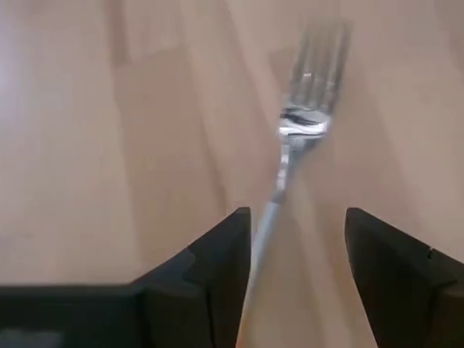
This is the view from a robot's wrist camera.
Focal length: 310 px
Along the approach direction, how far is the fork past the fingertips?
Close to 65 millimetres.
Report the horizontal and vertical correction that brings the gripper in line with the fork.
8 millimetres to the right and 34 millimetres up, roughly.
